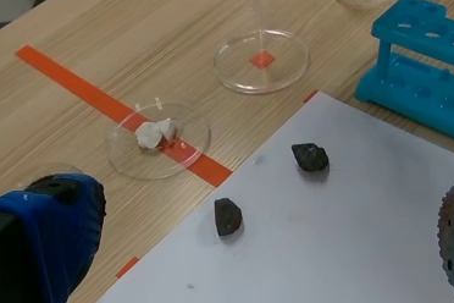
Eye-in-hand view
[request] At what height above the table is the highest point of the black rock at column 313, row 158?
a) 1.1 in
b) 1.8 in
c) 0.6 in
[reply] c)
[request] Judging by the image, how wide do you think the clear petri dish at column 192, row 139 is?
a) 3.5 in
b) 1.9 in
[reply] a)
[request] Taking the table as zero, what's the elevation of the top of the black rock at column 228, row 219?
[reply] 0.6 in
